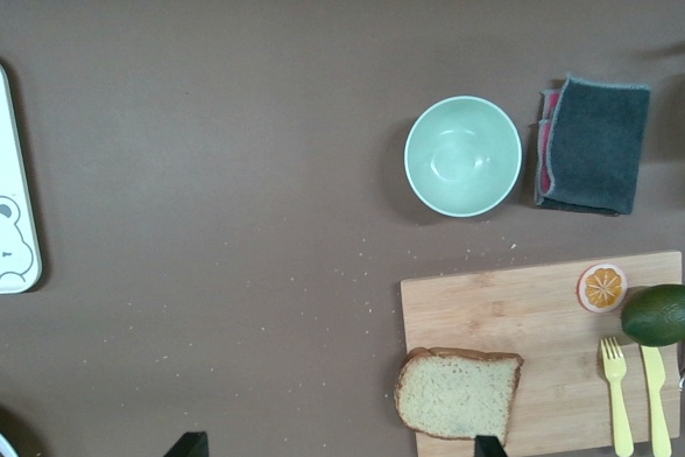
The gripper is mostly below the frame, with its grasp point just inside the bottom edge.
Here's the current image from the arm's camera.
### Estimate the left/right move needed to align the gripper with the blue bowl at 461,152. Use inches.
4.3 inches right

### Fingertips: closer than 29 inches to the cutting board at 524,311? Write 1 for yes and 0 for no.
1

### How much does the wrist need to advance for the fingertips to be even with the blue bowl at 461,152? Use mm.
352 millimetres

